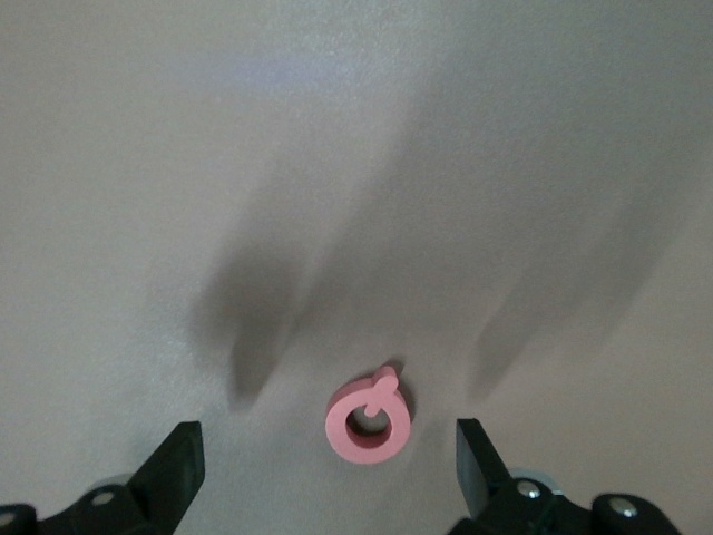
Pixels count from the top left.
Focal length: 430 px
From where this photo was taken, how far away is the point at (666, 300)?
I'd say 170mm.
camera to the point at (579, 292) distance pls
I'd say 167mm.
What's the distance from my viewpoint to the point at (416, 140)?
I'd estimate 152mm.
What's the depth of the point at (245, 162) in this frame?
The point at (245, 162) sits about 152mm away.
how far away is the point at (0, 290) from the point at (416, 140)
They're about 163mm apart.
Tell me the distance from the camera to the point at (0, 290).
The camera is 159mm from the point at (0, 290).
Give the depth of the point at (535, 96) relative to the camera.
Somewhere near 151mm.
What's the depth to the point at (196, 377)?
About 168mm from the camera.
